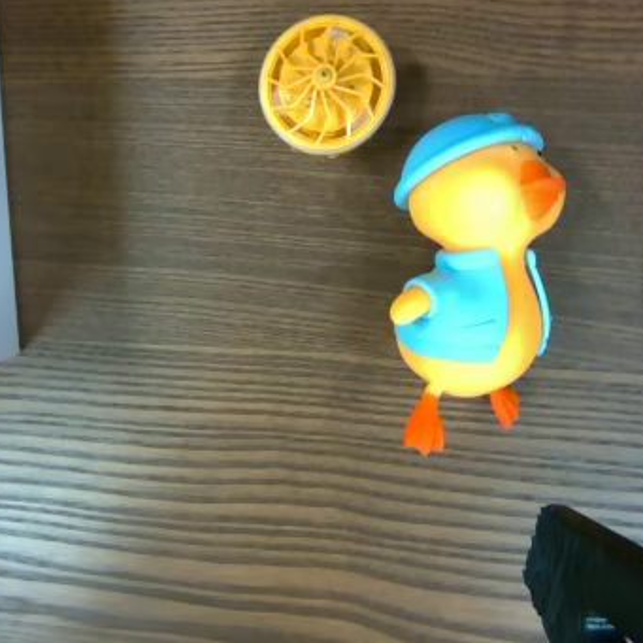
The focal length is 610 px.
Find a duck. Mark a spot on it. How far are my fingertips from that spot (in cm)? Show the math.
Where the fingertips would meet: at (242, 526), depth ≈ 9.5 cm
Duck: at (481, 191), depth ≈ 20.6 cm
Ahead = object depth - fingertip depth = 20.6 - 9.5 = 11.1 cm
Right of the fingertips ≈ 8.1 cm
Down from the fingertips ≈ -7.2 cm
Total distance = √(ahead² + right² + down²) = √(11.1² + 8.1² + (-7.2)²) = 15.5 cm
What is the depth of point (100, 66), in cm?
27.1
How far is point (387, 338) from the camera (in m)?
0.266
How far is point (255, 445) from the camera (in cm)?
28.2
